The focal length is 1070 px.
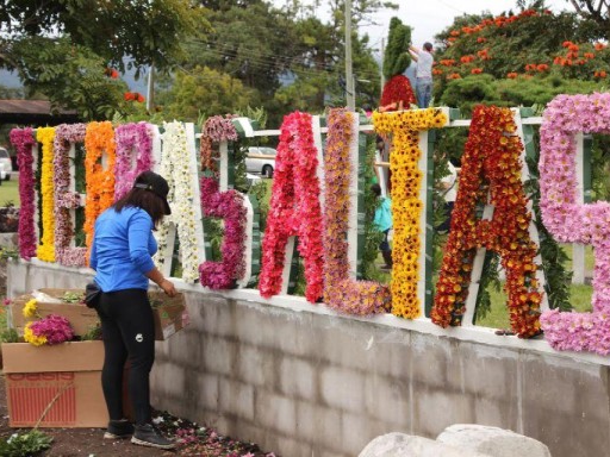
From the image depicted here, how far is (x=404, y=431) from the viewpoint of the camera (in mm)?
6444

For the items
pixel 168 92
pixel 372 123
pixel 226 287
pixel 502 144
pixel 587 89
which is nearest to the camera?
pixel 502 144

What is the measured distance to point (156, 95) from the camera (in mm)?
62613

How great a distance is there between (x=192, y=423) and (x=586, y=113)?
14.8ft

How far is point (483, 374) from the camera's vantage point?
589cm

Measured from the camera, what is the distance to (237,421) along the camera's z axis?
8040 mm

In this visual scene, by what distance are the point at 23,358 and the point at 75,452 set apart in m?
0.87

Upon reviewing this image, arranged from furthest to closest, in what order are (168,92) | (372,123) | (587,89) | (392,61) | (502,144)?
(168,92)
(587,89)
(392,61)
(372,123)
(502,144)

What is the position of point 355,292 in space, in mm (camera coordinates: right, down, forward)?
(320, 403, 6781)

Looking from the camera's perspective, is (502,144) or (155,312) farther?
(155,312)

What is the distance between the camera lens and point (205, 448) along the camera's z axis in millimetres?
7896

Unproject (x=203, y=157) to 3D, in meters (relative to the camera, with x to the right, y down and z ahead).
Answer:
(-0.79, -0.55, 8.30)

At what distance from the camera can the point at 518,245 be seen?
5.71 m

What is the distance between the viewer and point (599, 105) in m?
5.22

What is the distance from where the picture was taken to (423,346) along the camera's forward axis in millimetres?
6311

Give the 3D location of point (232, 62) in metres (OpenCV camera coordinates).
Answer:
(-4.34, -10.01, 64.70)

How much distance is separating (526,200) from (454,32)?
1837 cm

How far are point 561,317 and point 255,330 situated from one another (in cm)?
294

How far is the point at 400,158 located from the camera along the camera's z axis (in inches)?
254

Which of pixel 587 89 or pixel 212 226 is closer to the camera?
pixel 212 226

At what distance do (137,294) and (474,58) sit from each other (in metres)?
15.3

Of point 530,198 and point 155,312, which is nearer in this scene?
point 530,198

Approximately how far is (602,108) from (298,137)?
260 cm
